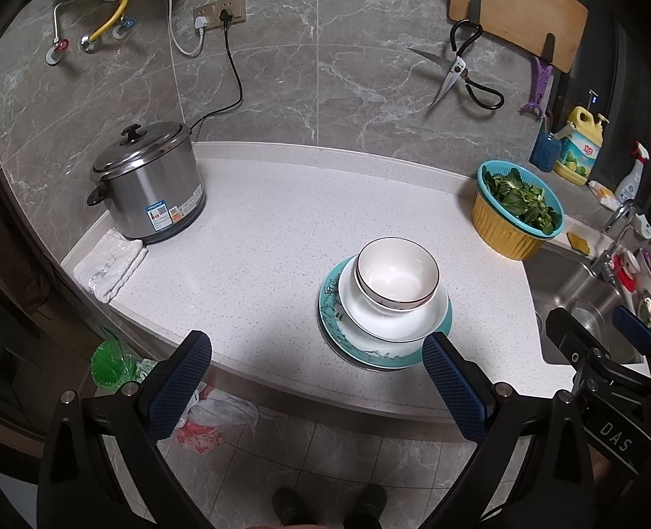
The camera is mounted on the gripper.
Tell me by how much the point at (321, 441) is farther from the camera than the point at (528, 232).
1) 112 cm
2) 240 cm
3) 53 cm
3
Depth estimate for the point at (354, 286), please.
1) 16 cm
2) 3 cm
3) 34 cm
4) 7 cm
3
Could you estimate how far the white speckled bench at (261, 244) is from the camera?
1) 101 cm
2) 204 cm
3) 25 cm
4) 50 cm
4
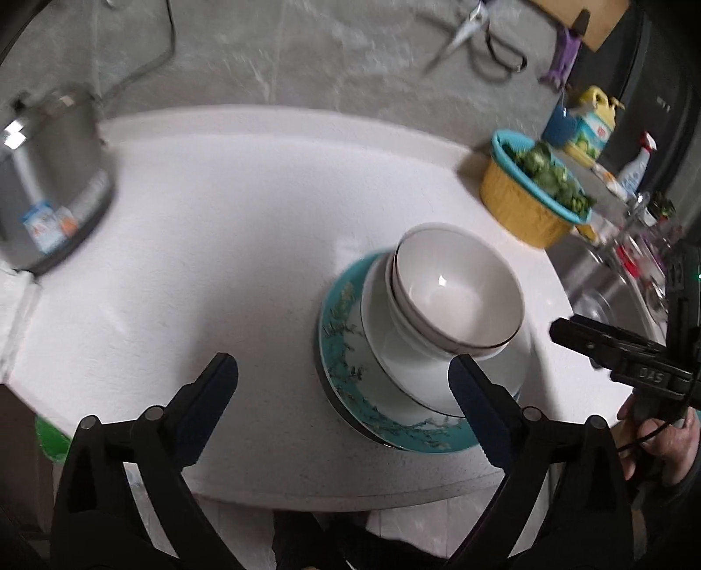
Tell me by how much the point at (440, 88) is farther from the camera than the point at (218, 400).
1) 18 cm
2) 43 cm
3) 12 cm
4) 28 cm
4
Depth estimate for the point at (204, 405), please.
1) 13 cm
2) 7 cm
2
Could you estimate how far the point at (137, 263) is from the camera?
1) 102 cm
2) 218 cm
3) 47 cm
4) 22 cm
4
